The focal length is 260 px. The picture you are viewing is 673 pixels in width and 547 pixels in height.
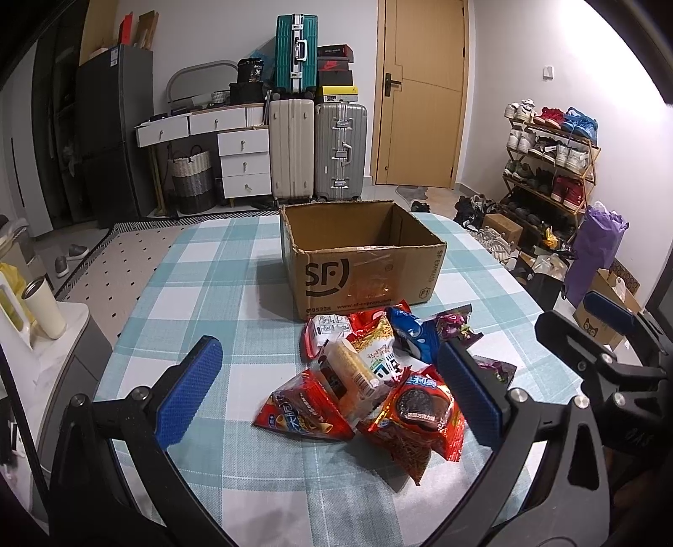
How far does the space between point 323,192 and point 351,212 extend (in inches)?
70.27

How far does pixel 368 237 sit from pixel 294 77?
1.842 meters

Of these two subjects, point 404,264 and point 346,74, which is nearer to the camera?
point 404,264

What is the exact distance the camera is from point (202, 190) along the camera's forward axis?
2.022m

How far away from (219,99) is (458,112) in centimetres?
267.7

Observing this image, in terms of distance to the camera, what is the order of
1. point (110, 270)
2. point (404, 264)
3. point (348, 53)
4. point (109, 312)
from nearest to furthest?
point (404, 264), point (109, 312), point (110, 270), point (348, 53)

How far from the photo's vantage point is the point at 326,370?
288 mm

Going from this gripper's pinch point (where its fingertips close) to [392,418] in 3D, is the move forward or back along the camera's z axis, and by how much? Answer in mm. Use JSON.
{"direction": "forward", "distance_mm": 63}

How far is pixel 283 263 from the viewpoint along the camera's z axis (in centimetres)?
52.8

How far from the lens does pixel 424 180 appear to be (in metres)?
2.968

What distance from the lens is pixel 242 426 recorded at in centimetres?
24.9

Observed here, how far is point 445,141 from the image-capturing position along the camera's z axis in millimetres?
2699

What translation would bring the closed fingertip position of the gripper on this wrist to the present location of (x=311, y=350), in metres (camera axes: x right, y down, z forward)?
(-0.025, 0.079, 0.206)

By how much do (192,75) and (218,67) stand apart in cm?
27.3

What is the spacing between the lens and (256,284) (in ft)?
1.560

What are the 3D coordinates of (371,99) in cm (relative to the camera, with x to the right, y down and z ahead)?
(43.0, -178.1, 233.3)

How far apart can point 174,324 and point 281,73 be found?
2047mm

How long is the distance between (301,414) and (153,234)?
2.163 meters

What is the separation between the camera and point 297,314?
41.6 centimetres

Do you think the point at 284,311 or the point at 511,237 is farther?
the point at 511,237

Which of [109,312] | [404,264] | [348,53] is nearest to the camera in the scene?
[404,264]

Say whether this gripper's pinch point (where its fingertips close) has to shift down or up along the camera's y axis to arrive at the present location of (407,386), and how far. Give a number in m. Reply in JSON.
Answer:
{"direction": "down", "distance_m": 0.077}

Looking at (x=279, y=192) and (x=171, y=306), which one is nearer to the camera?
(x=171, y=306)

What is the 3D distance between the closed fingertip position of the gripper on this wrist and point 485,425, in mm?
87

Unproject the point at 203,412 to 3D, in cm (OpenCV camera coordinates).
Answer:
(-15.9, 18.2, 25.6)

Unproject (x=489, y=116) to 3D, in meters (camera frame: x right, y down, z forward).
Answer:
(1.821, -1.714, 2.197)

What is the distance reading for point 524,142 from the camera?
1.422 meters
